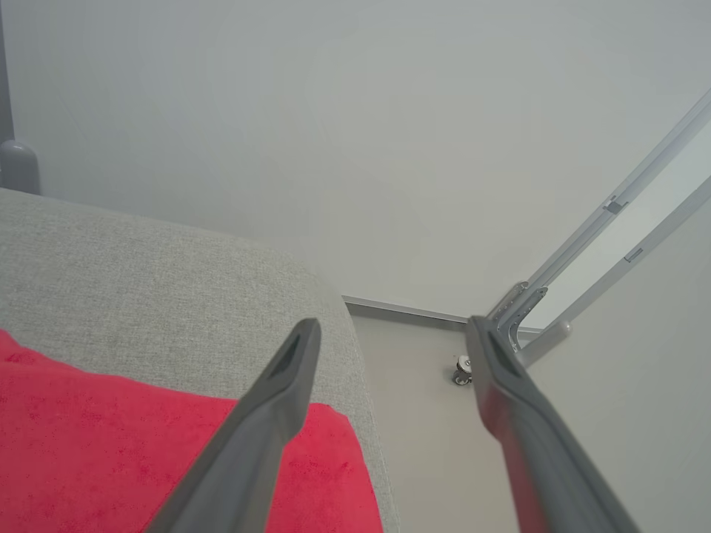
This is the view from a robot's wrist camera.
The distance between the camera and the garment @ (99, 451) comes out to 146 millimetres.
The depth of the spot at pixel (496, 88) is 551 millimetres.
The picture puts the spot at pixel (371, 303) at a depth of 837 millimetres.
